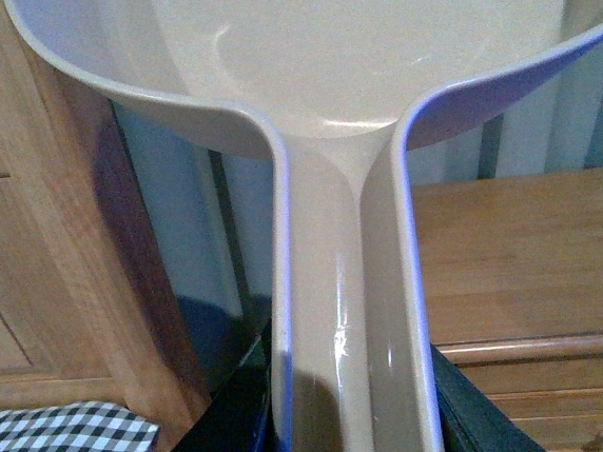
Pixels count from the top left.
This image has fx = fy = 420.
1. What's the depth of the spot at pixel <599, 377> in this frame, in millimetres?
The camera is 443mm from the spot at pixel <599, 377>.
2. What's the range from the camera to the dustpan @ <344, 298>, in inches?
About 3.9in from the camera.
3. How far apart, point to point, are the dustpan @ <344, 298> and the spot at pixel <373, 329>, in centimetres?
Looks like 1.1cm.
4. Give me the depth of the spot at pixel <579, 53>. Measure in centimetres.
Depth: 9.4cm.
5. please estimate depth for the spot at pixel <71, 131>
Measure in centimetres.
29.5cm, roughly.
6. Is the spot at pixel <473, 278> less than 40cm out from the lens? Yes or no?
No.
